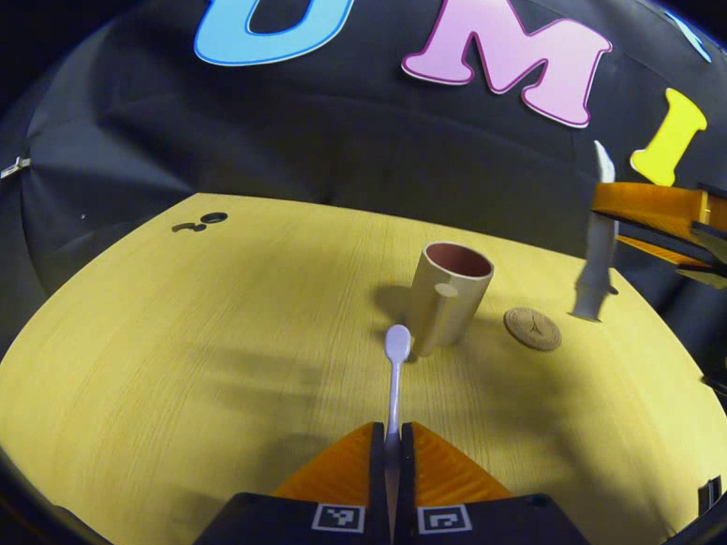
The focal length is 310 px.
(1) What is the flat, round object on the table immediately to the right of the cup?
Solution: A brown coaster
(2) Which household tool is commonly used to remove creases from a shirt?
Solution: A clothes iron
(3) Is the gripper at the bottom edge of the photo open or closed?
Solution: The gripper is closed, with its fingers brought together.
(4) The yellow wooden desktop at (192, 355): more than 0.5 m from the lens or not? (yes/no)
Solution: No
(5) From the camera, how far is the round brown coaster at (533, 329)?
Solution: 0.346 m
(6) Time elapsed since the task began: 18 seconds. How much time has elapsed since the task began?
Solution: Eighteen seconds have elapsed since the task began.
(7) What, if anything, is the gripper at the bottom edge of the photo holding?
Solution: It is holding a slender, pale lavender utensil that resembles a spoon.
